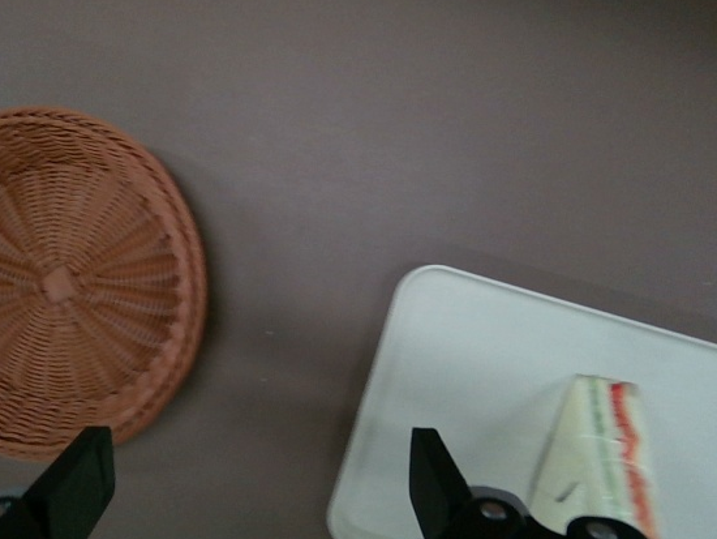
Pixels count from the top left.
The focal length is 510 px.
Is the empty basket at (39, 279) left or right of the gripper, and by how much (millimetres)?
226 mm left.

Please state the horizontal and vertical adjustment that aligns the gripper's axis with the sandwich. (in millimetres)
242 mm right, 129 mm down.

How much farther forward along the gripper's axis is the empty basket than the fingertips (millimetres)?
299 mm.

find the forward offset of the sandwich from the fingertips along the approach axis
(in millimetres)
210 mm.

